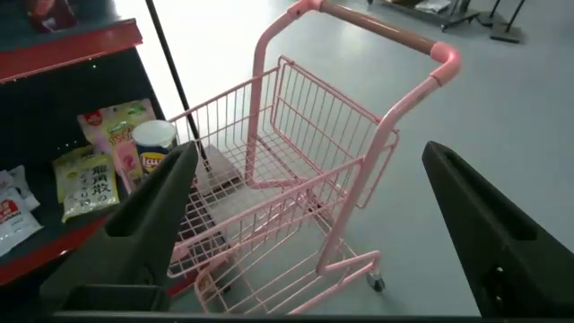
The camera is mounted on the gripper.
**Question:** Is it the spot at (488, 74) or the spot at (518, 182) that's farther from the camera?
**Answer:** The spot at (488, 74).

**Question:** Estimate the true distance between the spot at (485, 164) and the spot at (397, 277).
**Answer:** 0.84 m.

**Question:** For the spot at (548, 161) and the spot at (397, 277), which is farther from the camera?
**Answer:** The spot at (548, 161).

